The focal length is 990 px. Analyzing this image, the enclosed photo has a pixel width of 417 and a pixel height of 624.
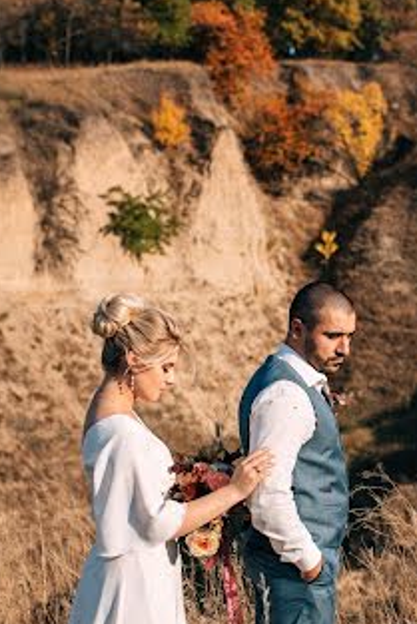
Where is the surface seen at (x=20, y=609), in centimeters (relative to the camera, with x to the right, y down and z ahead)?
(-108, 171, 564)

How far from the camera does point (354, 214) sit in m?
32.9

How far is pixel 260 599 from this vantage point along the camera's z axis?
12.6ft

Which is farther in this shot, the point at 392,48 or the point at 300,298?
the point at 392,48

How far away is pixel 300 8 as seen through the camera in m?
39.1

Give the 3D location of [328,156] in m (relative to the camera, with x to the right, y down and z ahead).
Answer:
(4.09, -5.26, 34.10)

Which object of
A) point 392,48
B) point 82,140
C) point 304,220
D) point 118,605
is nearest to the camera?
point 118,605

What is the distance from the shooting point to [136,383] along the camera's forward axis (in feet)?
12.2

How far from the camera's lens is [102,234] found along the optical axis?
2643 centimetres

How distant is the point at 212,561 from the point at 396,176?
30.0m

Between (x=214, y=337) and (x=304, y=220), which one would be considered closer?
(x=214, y=337)

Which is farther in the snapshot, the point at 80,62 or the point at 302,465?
the point at 80,62

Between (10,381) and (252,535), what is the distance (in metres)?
18.6

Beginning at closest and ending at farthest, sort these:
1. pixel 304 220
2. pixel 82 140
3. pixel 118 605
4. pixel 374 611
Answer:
pixel 118 605
pixel 374 611
pixel 82 140
pixel 304 220

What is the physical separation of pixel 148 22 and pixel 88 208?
10.8 m

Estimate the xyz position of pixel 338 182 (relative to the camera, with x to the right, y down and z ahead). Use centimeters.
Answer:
(443, -439, 3405)

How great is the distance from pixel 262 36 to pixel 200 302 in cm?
1216

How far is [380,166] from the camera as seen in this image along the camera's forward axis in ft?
114

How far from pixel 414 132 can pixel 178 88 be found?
30.0 ft

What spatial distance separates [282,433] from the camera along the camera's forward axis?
3587mm

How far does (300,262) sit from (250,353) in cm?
548

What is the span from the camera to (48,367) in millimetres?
22824

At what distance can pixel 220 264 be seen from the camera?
2915 centimetres
